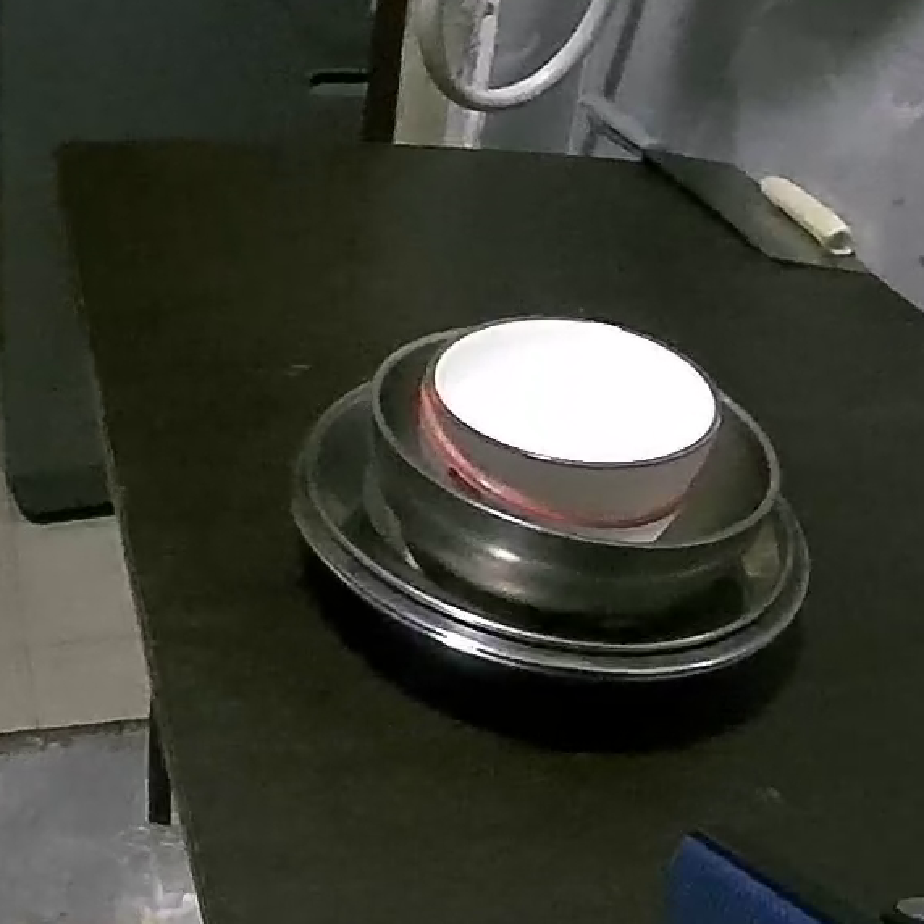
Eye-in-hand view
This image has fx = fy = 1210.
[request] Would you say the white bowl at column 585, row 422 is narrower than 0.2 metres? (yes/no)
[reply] Yes.
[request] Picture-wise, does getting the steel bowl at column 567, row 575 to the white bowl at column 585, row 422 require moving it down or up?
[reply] Up.
